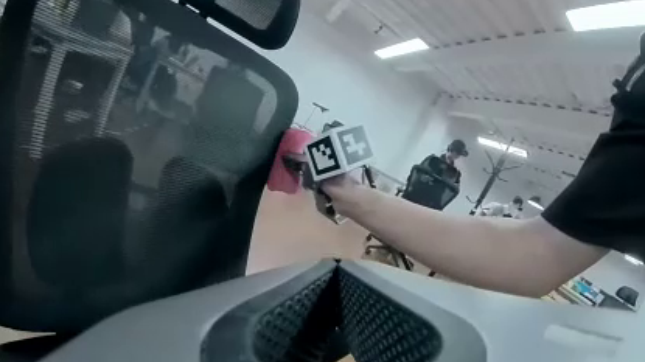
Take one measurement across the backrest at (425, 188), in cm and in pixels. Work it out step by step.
Physical span ≈ 45.3 cm
Edge pixels: (407, 179), (451, 201)
Span in pixels = √((451 - 407)² + (201 - 179)²) = 49 px
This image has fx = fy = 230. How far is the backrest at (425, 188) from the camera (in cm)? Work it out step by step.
Distance = focal length · physical span / span in pixels = 230 · 45.3 / 49 = 212.6 cm
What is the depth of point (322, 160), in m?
0.348
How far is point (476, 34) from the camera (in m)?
2.381
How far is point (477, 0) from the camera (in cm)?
188.0
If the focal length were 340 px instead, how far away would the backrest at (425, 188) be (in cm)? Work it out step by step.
Distance = focal length · physical span / span in pixels = 340 · 45.3 / 49 = 314.3 cm
